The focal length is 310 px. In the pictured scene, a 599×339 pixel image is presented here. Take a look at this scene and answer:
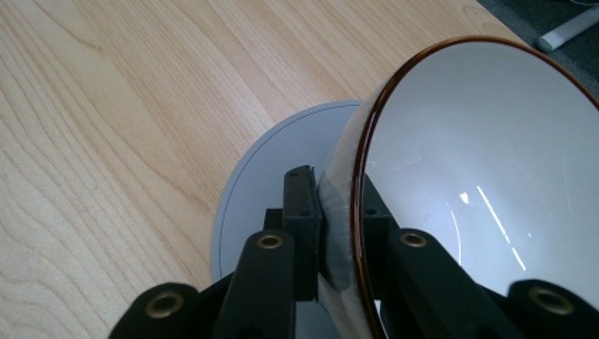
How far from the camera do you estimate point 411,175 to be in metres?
0.157

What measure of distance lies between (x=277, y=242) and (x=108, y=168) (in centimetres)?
11.6

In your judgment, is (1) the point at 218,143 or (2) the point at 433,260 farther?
(1) the point at 218,143

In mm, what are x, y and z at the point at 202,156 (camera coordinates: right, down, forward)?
(-49, -7, 157)

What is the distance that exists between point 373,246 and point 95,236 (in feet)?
0.409

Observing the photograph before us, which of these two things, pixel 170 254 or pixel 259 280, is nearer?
pixel 259 280

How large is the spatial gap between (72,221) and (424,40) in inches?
9.12

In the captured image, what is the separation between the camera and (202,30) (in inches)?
7.36

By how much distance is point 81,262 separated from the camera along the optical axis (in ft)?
0.430

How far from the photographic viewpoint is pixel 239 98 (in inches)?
6.80

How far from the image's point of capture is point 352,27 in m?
0.206

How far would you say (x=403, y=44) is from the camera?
0.677 feet

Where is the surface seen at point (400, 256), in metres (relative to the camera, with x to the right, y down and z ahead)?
(0.021, 0.018, 0.064)

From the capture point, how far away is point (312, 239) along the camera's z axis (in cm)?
8.0

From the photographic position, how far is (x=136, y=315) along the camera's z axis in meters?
0.054

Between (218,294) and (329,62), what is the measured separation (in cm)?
16.1

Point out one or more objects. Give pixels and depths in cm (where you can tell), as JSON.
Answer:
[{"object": "wooden table", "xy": [106, 106], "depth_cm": 16.0}, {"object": "white bowl", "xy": [488, 170]}, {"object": "flat grey round plate", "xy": [273, 163], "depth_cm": 15.6}]

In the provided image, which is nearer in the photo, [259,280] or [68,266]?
[259,280]
